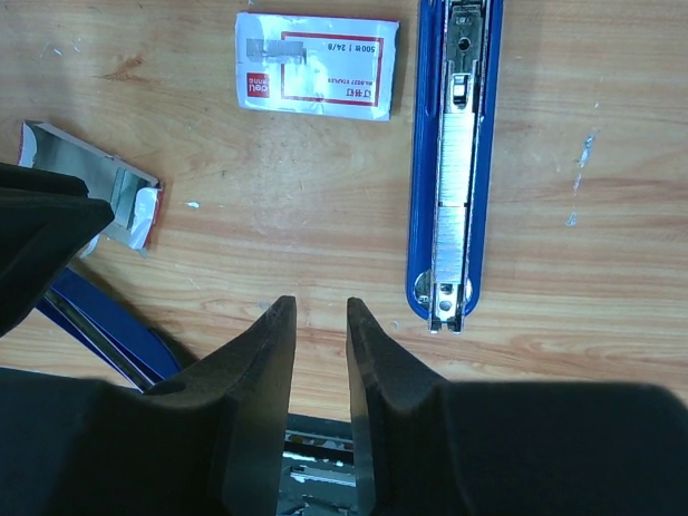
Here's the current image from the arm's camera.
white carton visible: true
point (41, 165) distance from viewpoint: 226 mm
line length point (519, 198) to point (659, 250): 70 mm
